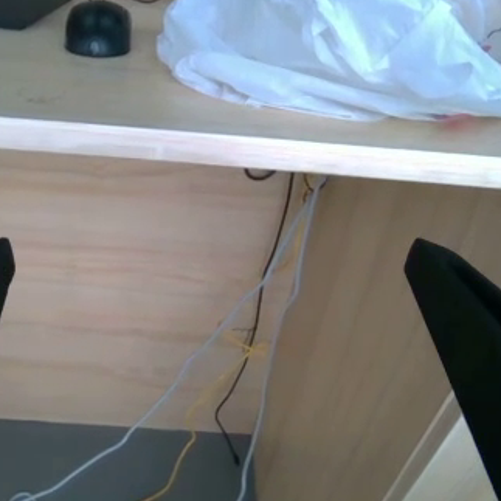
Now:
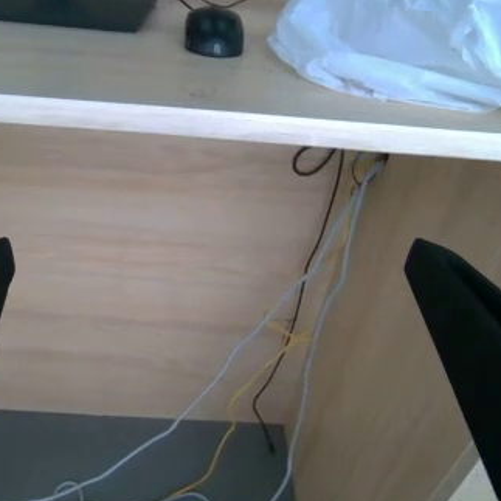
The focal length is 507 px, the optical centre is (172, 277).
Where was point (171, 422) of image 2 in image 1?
[126, 431]
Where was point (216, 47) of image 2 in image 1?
[93, 45]
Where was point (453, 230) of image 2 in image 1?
[391, 243]
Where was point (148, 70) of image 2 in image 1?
[3, 72]
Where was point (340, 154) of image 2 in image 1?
hidden
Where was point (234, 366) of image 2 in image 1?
[196, 375]
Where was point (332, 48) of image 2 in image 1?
[207, 47]
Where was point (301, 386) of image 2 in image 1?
[264, 397]
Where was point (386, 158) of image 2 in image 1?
hidden
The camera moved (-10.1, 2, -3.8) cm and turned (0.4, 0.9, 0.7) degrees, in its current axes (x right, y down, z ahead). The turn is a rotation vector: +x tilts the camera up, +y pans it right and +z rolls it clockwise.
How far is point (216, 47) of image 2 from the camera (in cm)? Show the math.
In image 1: (93, 45)
Lens distortion: small
Without the rotation = (93, 45) rotated by (-0.4, -0.9, -0.7) degrees = (82, 50)
Parallax in x = 82 - 216 = -134 px
Pixels from centre = 82 - 172 = -90 px
Depth = (focal length * move right - pixels from centre * move ahead) / parallax = (507 * (-10.1) - (-90) * (-3.8)) / (-134) = (-5120.7 - 342) / (-134) = -5462.7 / (-134) = 40.8 cm
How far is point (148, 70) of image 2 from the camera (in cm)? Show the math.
In image 1: (3, 72)
Lens distortion: small
Without the rotation = (3, 72) rotated by (-0.4, -0.9, -0.7) degrees = (-8, 77)
Parallax in x = -8 - 148 = -156 px
Pixels from centre = -8 - 172 = -180 px
Depth = (focal length * move right - pixels from centre * move ahead) / parallax = (507 * (-10.1) - (-180) * (-3.8)) / (-156) = (-5120.7 - 684) / (-156) = -5804.7 / (-156) = 37.2 cm
